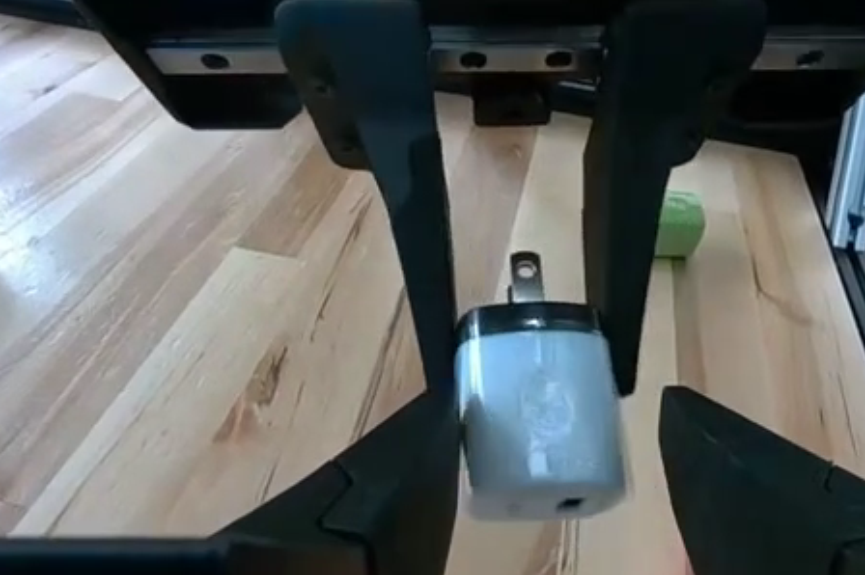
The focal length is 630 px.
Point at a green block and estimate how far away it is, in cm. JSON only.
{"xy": [678, 222], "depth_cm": 32.4}
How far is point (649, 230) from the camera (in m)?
0.124
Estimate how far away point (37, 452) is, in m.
0.221
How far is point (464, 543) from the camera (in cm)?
21.4
